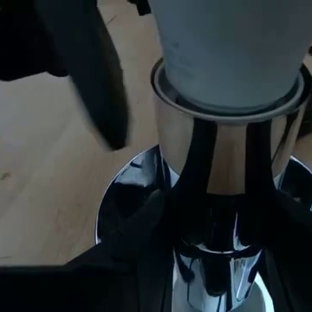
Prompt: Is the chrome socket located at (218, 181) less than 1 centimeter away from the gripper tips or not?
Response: no

